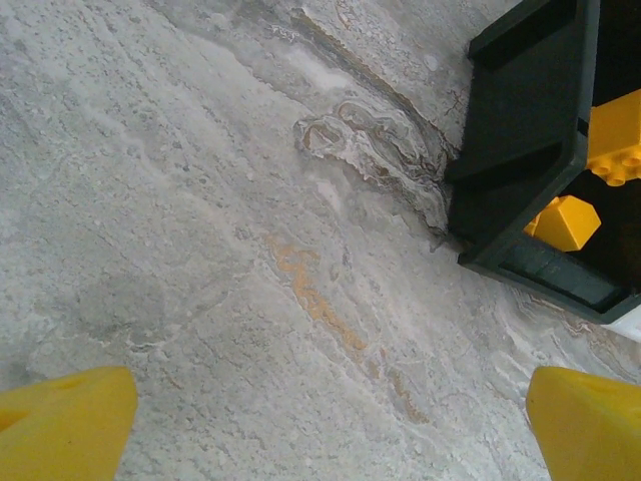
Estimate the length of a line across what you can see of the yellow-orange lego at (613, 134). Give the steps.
Real span: about 5.0 cm
Edge pixels: (613, 100), (613, 185)
Span in pixels = 185 - 100 = 85 px
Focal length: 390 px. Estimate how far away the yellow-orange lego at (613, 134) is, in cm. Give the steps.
Depth = focal length * real span / span in pixels = 390 * 5.0 / 85 = 22.9 cm
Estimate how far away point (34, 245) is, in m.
0.14
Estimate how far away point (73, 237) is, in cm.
14.2
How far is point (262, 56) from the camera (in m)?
0.19
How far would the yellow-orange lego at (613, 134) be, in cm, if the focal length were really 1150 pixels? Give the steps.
Depth = focal length * real span / span in pixels = 1150 * 5.0 / 85 = 67.6 cm
